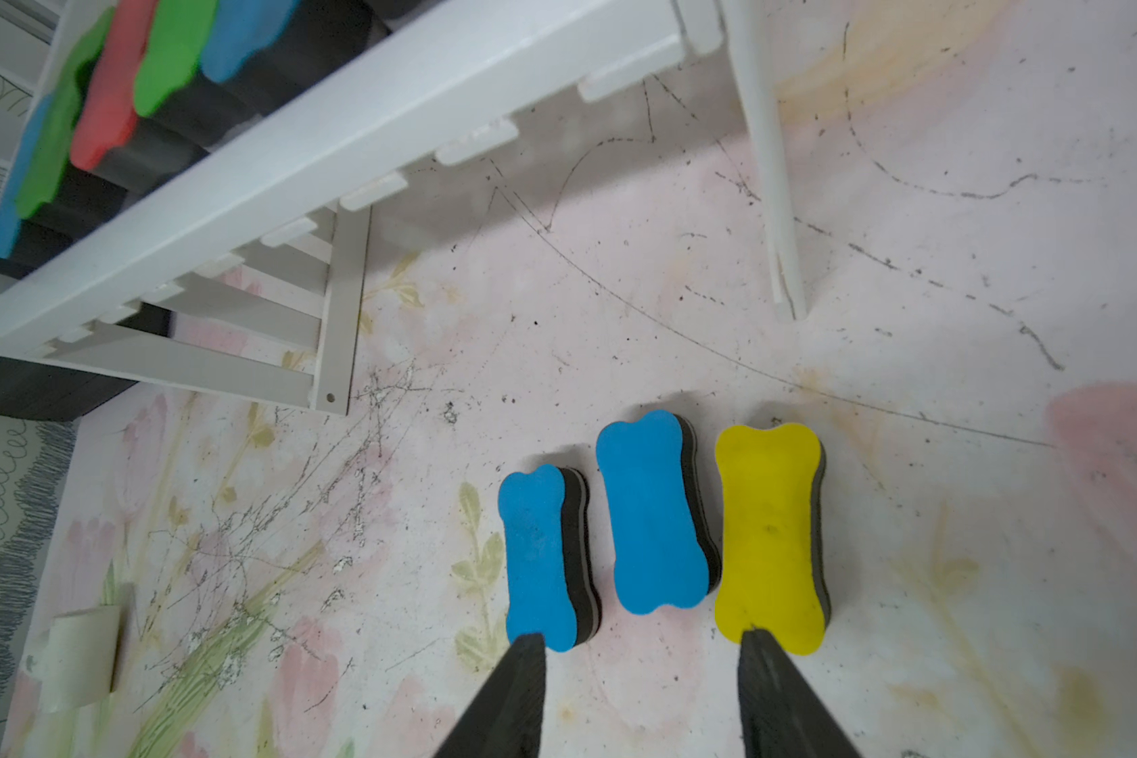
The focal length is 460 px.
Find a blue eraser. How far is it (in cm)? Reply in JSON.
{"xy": [667, 559], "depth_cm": 17.1}
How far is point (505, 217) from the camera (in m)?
0.27
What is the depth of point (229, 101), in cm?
11.5
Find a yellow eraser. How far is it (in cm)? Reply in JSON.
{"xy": [772, 596], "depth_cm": 15.3}
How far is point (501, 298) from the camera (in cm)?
26.1
